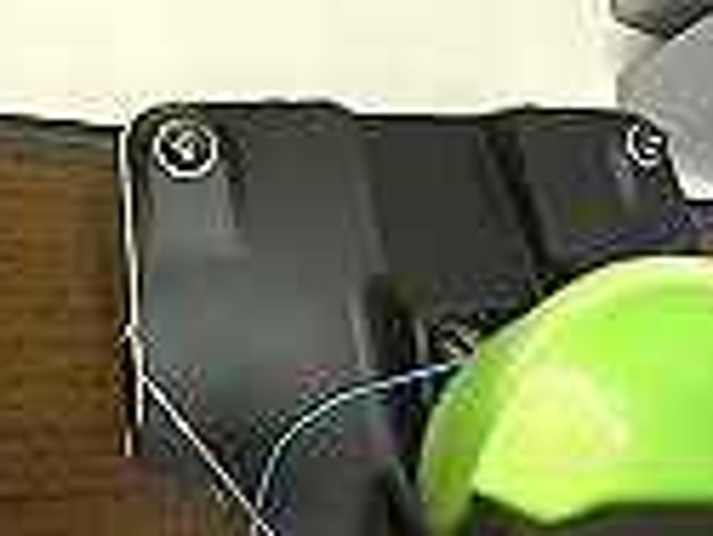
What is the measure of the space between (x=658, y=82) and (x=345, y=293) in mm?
845

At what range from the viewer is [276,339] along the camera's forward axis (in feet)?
1.427

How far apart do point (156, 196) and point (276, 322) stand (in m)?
0.150

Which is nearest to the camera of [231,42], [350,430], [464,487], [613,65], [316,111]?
[464,487]

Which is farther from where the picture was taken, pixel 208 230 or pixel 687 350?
pixel 208 230

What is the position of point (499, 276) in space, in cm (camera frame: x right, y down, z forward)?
(15.3, 0.9, 57.3)

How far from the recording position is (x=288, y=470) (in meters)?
0.405

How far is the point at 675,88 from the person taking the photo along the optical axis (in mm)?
965

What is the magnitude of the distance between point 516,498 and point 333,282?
333mm

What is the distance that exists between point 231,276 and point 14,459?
41.2 cm

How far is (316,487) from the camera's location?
40.8cm

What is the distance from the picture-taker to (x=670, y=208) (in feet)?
2.145

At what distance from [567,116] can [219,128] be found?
1.357 feet

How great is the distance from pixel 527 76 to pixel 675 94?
0.254 meters

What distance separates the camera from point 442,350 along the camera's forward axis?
412 mm

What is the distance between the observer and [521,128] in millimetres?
612

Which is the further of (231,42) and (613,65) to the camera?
(613,65)

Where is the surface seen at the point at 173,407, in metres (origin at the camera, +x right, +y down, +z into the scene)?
(-0.142, 0.109, 0.392)

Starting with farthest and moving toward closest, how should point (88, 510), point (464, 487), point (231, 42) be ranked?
1. point (231, 42)
2. point (88, 510)
3. point (464, 487)

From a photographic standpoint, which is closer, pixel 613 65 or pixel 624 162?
pixel 624 162

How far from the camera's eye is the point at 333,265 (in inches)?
18.53

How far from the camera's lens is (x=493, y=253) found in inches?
22.90

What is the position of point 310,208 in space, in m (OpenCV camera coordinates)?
(-0.043, -0.056, 0.482)
